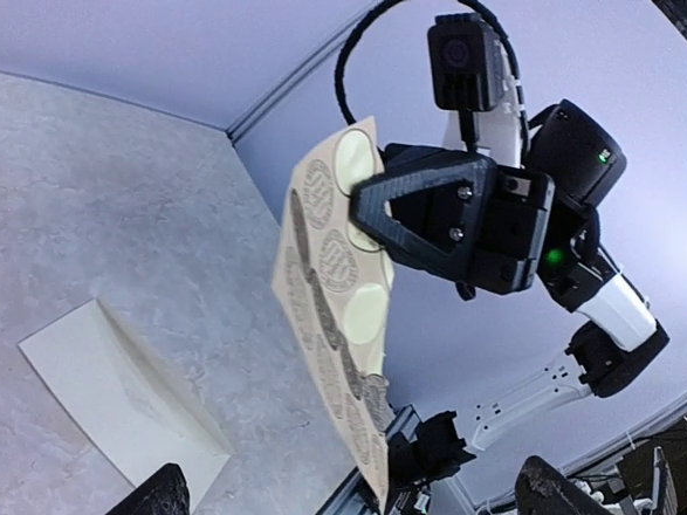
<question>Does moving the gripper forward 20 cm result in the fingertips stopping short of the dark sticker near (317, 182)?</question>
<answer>No.</answer>
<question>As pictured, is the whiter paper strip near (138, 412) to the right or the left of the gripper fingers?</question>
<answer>Left.</answer>
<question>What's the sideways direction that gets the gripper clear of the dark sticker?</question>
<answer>Right.</answer>
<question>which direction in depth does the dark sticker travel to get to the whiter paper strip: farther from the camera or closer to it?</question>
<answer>Farther.</answer>
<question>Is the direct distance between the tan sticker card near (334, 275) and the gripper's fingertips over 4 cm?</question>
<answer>Yes.</answer>
